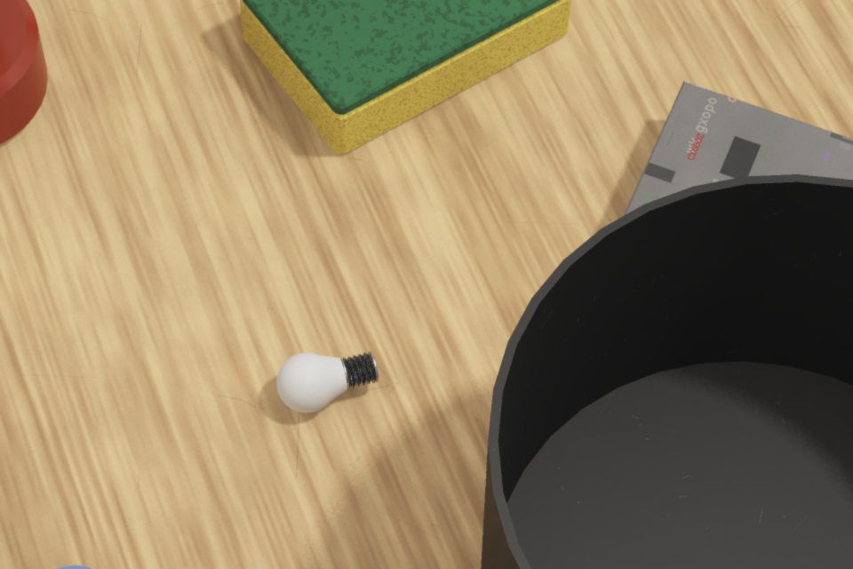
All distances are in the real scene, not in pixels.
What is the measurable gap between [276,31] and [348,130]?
1.88 inches

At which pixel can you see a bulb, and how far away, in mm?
(322, 379), 724 mm

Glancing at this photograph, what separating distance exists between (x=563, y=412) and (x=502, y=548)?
13.2 centimetres

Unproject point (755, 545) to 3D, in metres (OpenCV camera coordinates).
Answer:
(0.115, 0.091, 0.711)

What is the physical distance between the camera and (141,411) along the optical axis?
29.01 inches

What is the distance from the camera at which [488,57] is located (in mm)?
808

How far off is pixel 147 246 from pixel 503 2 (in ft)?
0.555

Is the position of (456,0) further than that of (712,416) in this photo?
Yes

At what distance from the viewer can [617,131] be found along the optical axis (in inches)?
31.86

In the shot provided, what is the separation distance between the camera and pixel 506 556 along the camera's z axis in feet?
1.955

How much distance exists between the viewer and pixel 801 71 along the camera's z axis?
82.8 centimetres

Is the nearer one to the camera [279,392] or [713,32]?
[279,392]

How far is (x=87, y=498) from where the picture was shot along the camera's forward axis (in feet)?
2.356

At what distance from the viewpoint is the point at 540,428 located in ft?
2.341

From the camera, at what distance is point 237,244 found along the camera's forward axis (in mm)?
776

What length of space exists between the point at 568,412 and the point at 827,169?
141 mm

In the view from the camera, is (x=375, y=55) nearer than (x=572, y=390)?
No

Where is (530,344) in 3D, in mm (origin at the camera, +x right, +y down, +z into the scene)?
(33, 19, 642)
